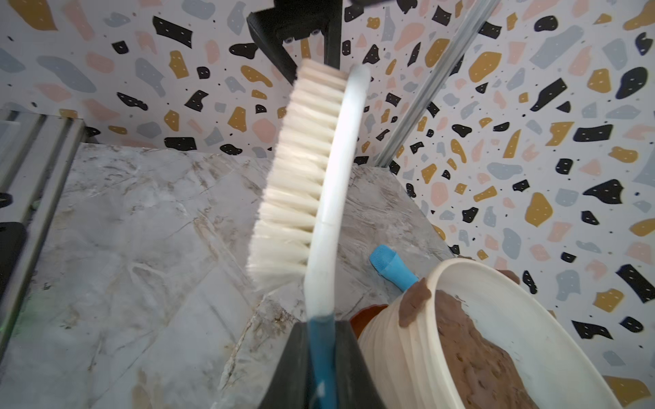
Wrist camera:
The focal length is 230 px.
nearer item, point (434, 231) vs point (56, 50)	point (56, 50)
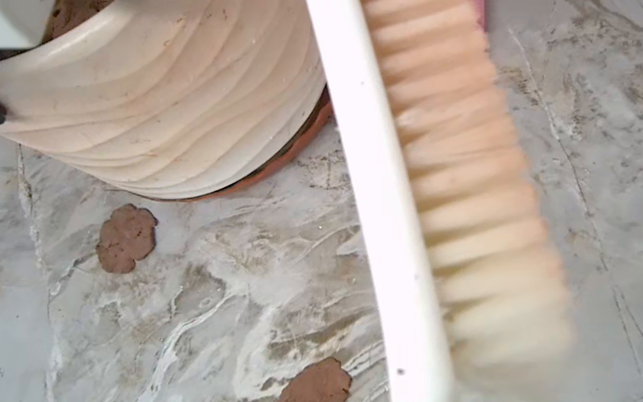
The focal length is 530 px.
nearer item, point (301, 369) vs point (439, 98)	point (439, 98)
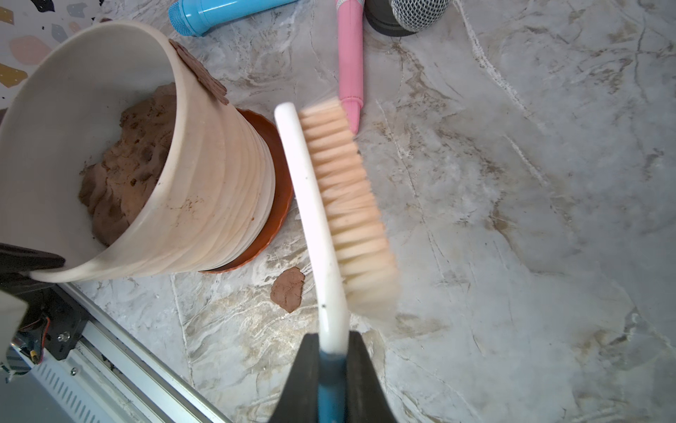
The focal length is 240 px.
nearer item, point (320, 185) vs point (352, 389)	point (352, 389)
